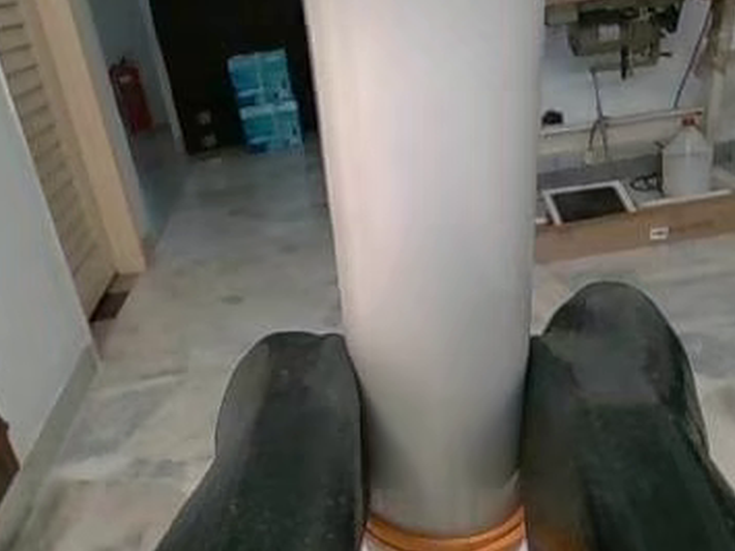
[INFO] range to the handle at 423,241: 7.9 cm.
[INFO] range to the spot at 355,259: 8.4 cm.
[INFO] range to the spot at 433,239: 7.9 cm.
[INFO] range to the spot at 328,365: 9.0 cm.
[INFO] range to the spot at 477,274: 8.2 cm.
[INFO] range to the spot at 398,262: 8.1 cm.
